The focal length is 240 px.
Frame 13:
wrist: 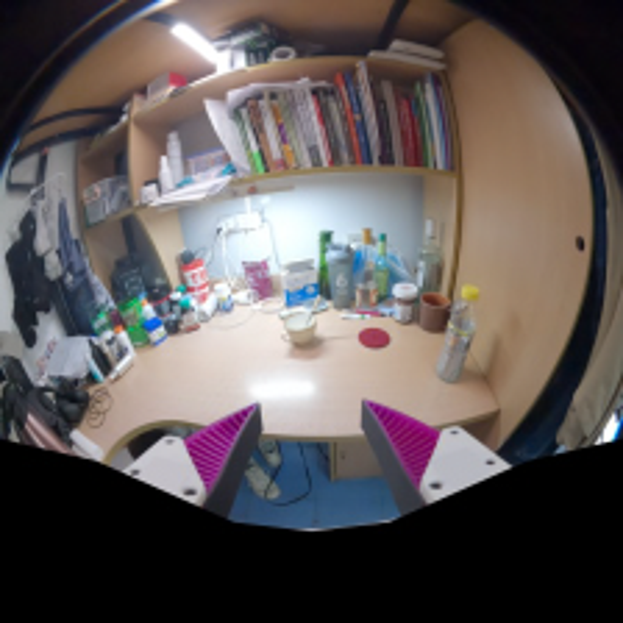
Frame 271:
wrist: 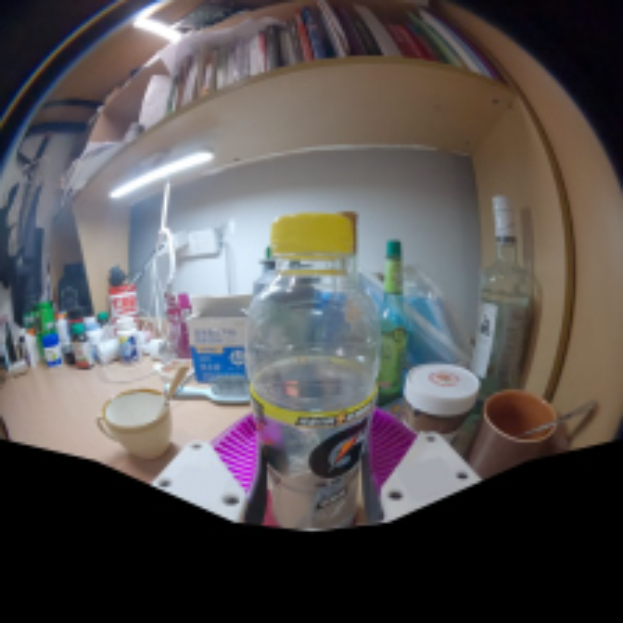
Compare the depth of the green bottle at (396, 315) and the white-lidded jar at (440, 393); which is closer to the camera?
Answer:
the white-lidded jar
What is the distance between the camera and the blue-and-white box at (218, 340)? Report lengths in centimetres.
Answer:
41.7cm
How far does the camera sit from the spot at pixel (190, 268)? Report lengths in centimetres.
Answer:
69.6cm
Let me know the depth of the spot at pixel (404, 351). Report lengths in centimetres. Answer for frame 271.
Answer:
33.5cm
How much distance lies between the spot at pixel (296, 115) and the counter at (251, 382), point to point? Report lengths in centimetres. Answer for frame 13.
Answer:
73.8cm
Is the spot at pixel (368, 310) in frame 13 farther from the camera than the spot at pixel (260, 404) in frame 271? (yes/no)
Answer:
yes
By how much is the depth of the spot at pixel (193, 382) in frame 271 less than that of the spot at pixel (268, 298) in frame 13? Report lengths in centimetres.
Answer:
54.8cm
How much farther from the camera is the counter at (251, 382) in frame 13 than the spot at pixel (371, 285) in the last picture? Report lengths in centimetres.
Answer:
22.7cm
